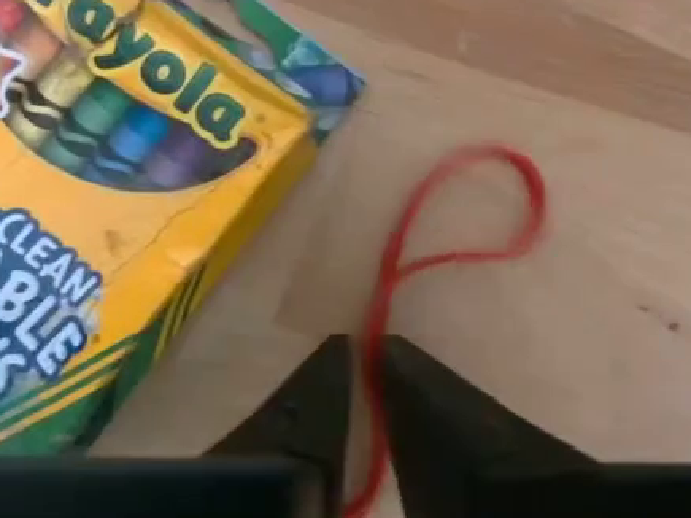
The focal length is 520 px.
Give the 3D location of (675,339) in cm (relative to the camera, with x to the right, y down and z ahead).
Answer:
(7.4, 1.8, 11.7)

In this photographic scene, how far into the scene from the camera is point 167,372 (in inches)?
4.23

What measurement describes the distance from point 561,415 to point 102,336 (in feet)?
0.31

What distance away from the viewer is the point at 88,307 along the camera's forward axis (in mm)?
84

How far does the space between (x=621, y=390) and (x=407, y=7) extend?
9.8cm

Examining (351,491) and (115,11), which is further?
(351,491)

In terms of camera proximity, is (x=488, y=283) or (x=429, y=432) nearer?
(x=429, y=432)

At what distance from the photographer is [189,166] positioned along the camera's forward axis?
0.09 metres

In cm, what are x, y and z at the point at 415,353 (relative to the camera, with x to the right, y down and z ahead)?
(1.3, 1.7, 9.4)

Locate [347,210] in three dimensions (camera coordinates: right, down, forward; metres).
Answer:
(0.000, -0.010, 0.112)

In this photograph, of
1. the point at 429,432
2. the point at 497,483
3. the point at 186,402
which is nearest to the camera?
the point at 497,483

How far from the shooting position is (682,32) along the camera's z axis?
0.393 feet

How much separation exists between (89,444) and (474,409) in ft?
0.22

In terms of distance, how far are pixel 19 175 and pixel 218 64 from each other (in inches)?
1.52

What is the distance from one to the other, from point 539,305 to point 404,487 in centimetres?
5.1

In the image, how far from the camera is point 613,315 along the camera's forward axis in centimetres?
11.6

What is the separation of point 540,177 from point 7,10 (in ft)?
0.35

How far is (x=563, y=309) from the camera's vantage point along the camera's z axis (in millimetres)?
115

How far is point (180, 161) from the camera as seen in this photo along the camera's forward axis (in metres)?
0.09

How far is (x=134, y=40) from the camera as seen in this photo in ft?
0.28

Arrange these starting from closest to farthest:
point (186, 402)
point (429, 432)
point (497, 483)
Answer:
point (497, 483) → point (429, 432) → point (186, 402)

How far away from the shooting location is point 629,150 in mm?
118
